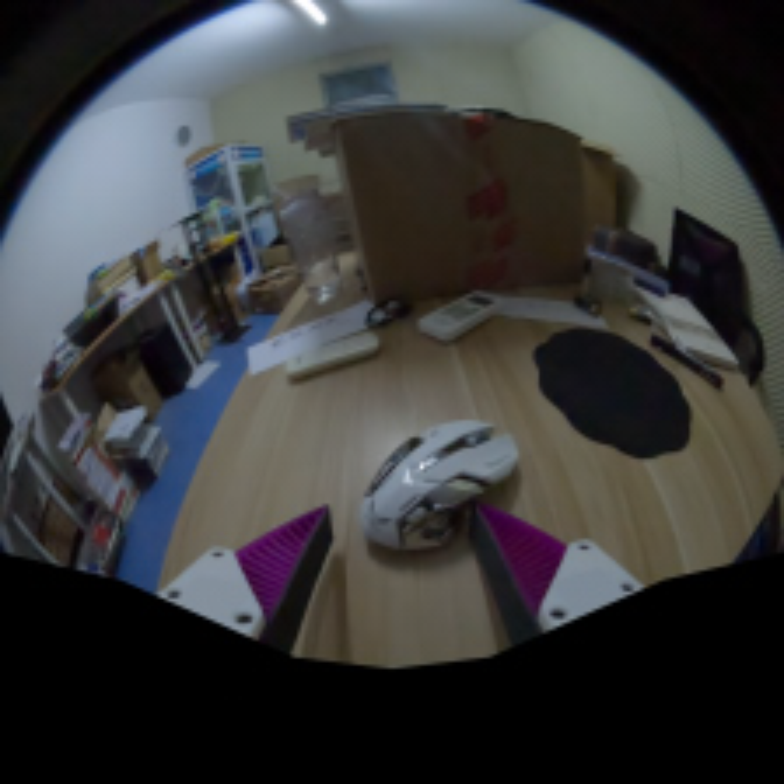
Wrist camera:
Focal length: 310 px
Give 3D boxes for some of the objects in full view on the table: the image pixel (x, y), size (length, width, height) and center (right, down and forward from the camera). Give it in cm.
- white computer mouse: [414, 498]; [11.0, 5.7, 4.7]; [3.2, 6.3, 19.3] cm

